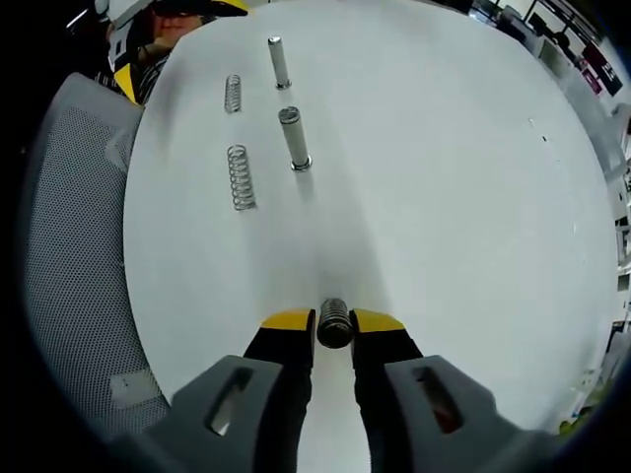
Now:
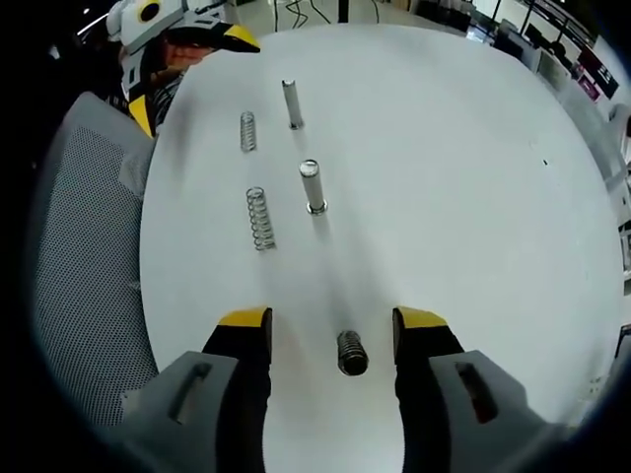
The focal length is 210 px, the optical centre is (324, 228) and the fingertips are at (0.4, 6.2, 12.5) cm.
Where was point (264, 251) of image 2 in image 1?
[243, 211]
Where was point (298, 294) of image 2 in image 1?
[279, 256]
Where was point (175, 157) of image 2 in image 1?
[162, 126]
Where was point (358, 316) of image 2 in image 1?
[343, 282]
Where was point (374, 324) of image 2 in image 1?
[360, 292]
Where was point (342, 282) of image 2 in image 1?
[326, 244]
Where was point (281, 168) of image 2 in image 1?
[265, 127]
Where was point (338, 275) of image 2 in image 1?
[322, 236]
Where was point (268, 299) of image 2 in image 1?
[248, 263]
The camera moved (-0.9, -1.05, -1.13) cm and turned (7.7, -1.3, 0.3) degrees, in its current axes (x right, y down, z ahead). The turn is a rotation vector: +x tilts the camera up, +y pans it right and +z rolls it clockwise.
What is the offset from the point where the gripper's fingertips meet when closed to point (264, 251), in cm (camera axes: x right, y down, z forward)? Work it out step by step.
Same point in image 1: (243, 211)
Lens distortion: too large to triangulate
Depth by eye ≈ 16.3 cm
Right of the camera = (x - centre x) · depth / focal length = (264 - 324) · 16.3 / 210 = -4.7 cm
Down from the camera = (y - centre y) · depth / focal length = (251 - 228) · 16.3 / 210 = 1.8 cm
Offset = (right, down, depth) - fingertips = (-4.7, 1.8, 16.3) - (0.4, 6.2, 12.5) = (-5.1, -4.4, 3.8) cm
Between the fingers? no
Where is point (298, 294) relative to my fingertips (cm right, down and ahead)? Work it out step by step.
Same point in image 1: (279, 256)
Lens distortion: small
Corrected for the turn = (279, 256) rotated by (-7.7, 1.3, -0.3) degrees = (283, 285)
Shift in x = 283 - 298 = -15 px
Pixels from centre = 283 - 324 = -41 px
Depth = (focal length · move right - pixels from centre · move ahead) / shift = (210 · (-0.9) - (-41) · (-1.13)) / (-15) = (-189 - 46.33) / (-15) = -235.33 / (-15) = 15.7 cm
Right of the camera ≈ -2.0 cm
Down from the camera ≈ 5.1 cm
Offset = (right, down, depth) - fingertips = (-2.0, 5.1, 15.7) - (0.4, 6.2, 12.5) = (-2.4, -1.1, 3.2) cm
Between the fingers? no
